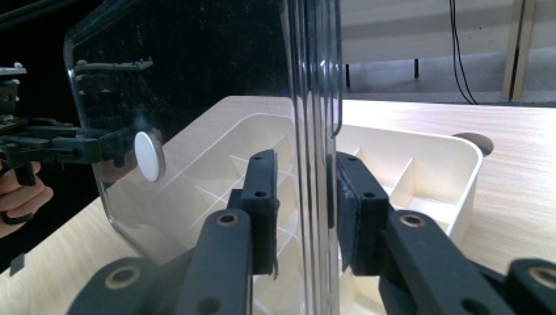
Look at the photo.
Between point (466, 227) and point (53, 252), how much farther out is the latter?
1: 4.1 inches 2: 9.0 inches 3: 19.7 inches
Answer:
2
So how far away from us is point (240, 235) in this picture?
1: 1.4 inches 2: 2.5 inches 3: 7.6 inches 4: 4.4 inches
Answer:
2
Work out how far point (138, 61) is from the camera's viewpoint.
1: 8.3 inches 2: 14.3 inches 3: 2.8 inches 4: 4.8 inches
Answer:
1
